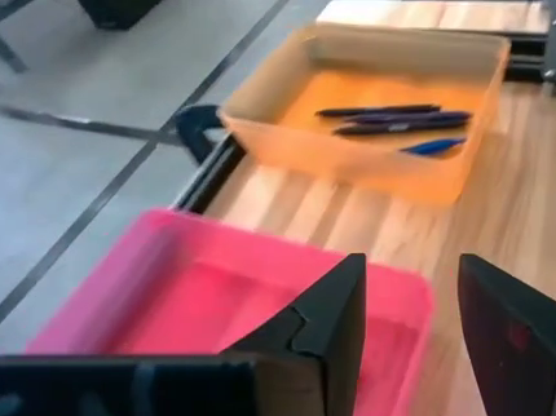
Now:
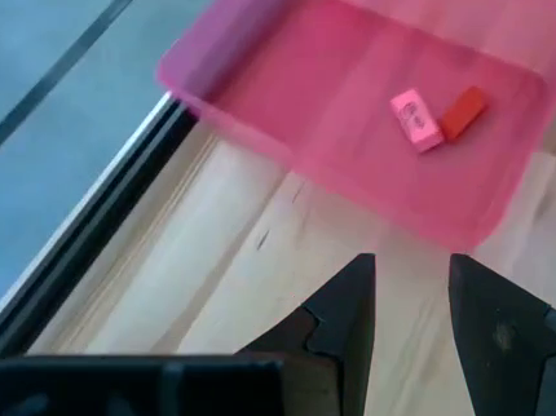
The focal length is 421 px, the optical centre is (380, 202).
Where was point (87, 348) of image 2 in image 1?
out of view
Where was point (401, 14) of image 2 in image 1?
[271, 276]
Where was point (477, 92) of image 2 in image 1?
hidden
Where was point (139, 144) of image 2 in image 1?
out of view
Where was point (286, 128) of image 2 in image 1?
out of view
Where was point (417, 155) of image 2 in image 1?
out of view
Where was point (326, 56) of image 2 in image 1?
[193, 336]
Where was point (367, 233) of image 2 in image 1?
out of view
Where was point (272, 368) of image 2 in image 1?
on the gripper
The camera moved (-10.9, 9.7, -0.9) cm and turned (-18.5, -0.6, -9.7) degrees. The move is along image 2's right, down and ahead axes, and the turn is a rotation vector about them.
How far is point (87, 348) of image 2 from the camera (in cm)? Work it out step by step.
In image 1: out of view, so can't triangulate
Estimated depth ≈ 28.8 cm
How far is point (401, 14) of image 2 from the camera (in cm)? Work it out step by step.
In image 1: (271, 276)
Lens distortion: small
With the camera's turn undone = (271, 276) rotated by (18.5, 0.6, 9.7) degrees = (276, 120)
Disparity in x = 276 − 401 = -125 px
Pixels from centre = 276 − 380 = -104 px
Depth = (focal length × move right − pixels from centre × move ahead) ÷ disparity = (421 × (-10.9) − (-104) × (-0.9)) ÷ (-125) = (-4588.9 − 93.6) ÷ (-125) = -4682.5 ÷ (-125) = 37.5 cm
